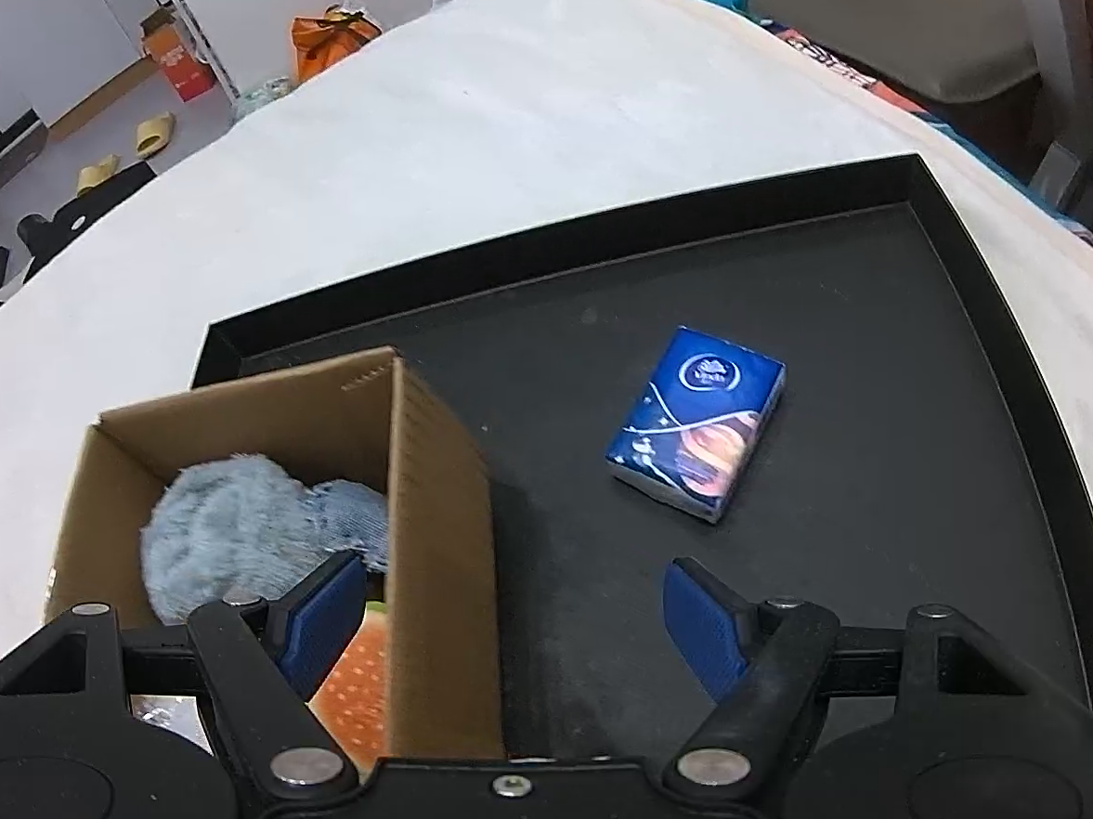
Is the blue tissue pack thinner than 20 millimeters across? No.
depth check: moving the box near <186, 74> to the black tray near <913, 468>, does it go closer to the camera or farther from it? Closer.
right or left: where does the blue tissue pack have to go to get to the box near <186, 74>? Left.
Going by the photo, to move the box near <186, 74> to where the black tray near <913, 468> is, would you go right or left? Right.
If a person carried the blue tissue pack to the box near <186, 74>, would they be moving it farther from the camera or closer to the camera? Farther.
